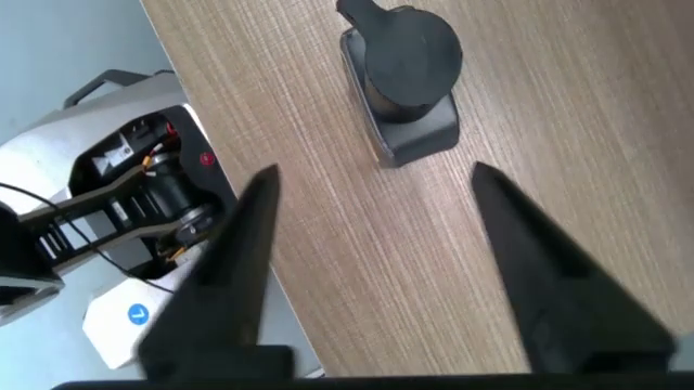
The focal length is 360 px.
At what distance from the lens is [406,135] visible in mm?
160

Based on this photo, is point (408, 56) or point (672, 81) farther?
point (672, 81)

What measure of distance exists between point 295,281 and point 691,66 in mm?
321

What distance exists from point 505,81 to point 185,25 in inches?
9.17

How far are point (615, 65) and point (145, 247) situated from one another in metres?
1.059

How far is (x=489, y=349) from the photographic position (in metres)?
0.266

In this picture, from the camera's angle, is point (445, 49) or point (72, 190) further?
point (72, 190)

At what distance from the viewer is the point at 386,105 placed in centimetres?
13.3

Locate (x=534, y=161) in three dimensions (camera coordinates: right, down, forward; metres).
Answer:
(0.135, -0.024, 0.252)

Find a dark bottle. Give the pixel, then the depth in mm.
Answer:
[407, 81], 123 mm

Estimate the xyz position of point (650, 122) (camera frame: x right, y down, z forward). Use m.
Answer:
(0.216, -0.052, 0.249)

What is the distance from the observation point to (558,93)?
0.249 metres

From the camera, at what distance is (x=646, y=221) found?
25.2cm

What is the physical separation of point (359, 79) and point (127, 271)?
970 millimetres

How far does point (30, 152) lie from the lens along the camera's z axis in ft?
2.678

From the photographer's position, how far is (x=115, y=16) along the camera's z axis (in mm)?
990

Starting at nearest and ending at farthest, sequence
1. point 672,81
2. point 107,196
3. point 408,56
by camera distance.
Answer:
1. point 408,56
2. point 672,81
3. point 107,196

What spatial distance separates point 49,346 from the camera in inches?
41.16
